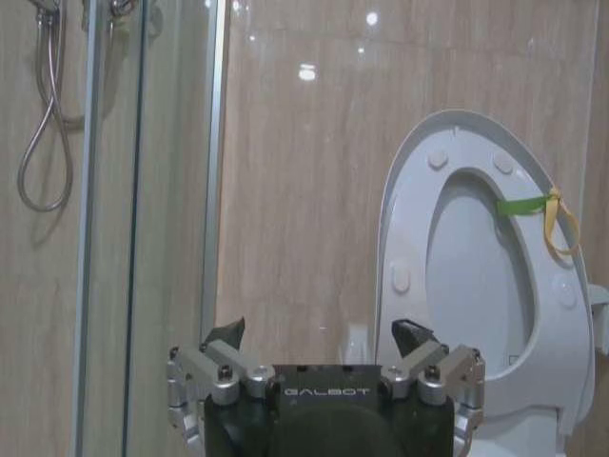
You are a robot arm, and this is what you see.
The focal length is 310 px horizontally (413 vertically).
The range from the camera to the raised lid seen at (475, 276) is 63 cm.
Along the depth axis, point (587, 20) lies beyond point (177, 260) by 20 cm.
From the viewpoint of this photo, point (470, 213) is 65 cm away.
A string stretched from the raised lid seen at (475, 276) to point (16, 240) would measure 120 cm.
Along the depth axis, point (67, 142) lies beyond point (480, 174) by 26 cm.
